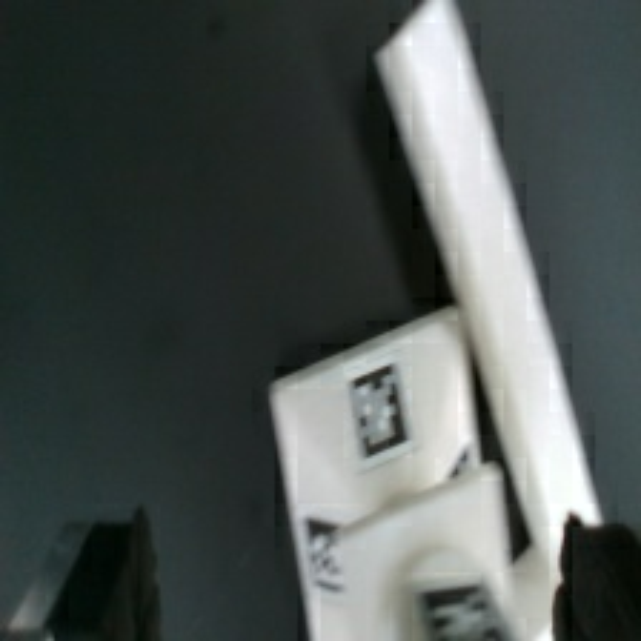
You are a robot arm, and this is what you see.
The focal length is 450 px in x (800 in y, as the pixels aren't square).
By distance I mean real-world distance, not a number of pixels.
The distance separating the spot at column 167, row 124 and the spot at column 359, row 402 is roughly 10 centimetres.
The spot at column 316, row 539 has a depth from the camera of 20 centimetres.
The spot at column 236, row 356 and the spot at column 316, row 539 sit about 6 centimetres from each other.
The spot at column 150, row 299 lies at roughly 19 centimetres from the camera.
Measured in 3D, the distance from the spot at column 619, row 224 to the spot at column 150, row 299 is 21 centimetres.
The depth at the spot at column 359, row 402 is 19 centimetres.
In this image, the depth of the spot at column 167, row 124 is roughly 18 centimetres.
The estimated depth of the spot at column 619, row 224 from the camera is 21 centimetres.
